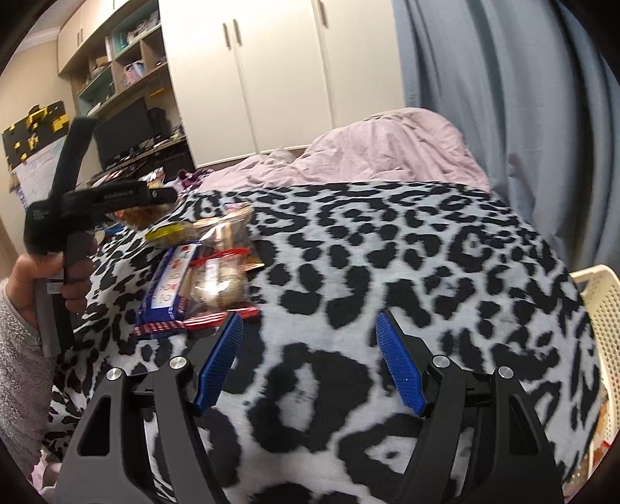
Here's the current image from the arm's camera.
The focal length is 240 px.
[request] For this image, determine the depth of pixel <228, 437>. (in m) Just the number.
[reply] 0.103
[request] For this image, determine the depth of pixel <307, 92>. (in m) Just the number.
[reply] 1.011
[request] For this image, determine the depth of pixel <214, 274>. (in m) Just the number.
[reply] 0.180
[request] For this image, determine the depth of pixel <132, 365>. (in m) Just the number.
[reply] 0.143
